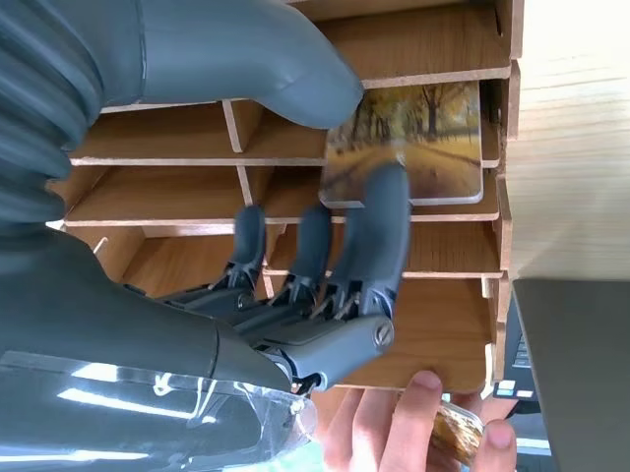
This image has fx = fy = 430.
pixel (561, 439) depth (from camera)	19.0 cm
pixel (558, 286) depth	32.1 cm
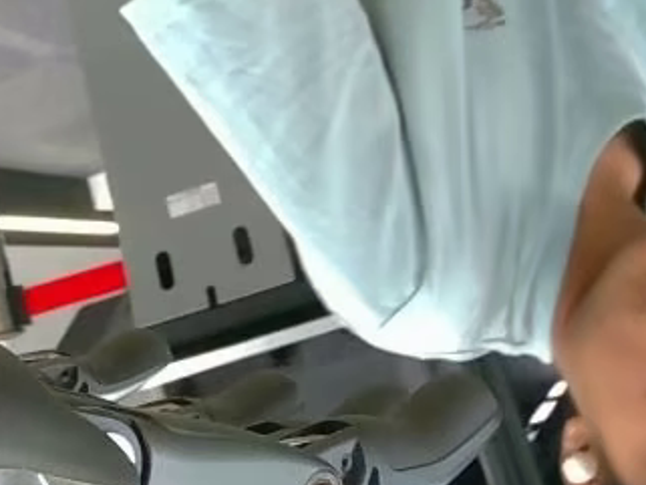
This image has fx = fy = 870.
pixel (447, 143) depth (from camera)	48.3 cm
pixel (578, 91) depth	57.6 cm
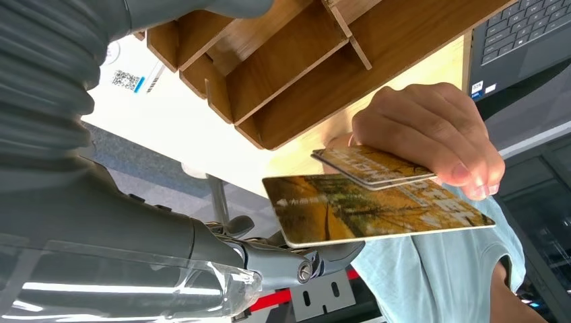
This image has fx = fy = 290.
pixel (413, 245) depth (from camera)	44.3 cm
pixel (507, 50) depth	40.1 cm
